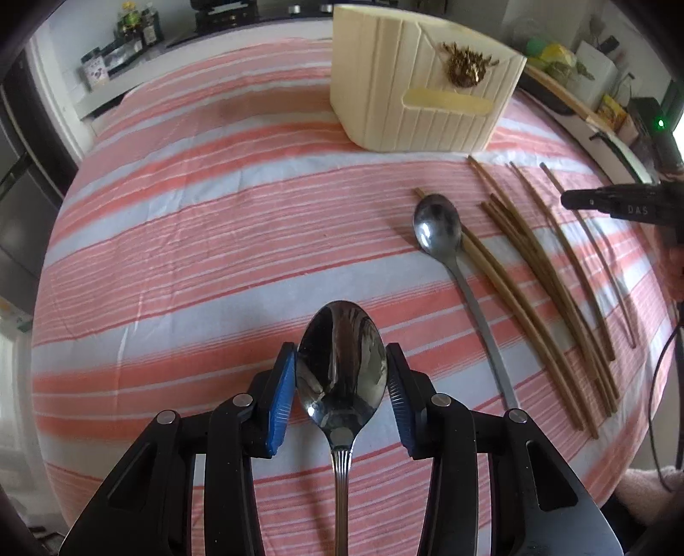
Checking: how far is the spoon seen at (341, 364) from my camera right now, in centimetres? 9.7 centimetres from the camera.
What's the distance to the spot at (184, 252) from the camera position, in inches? Approximately 6.1 inches.
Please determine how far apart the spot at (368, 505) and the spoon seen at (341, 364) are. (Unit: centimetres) The distance is about 8.5 centimetres.
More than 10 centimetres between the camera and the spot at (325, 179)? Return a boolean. true
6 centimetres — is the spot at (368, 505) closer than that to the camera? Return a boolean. false
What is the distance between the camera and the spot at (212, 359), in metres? 0.129 metres.
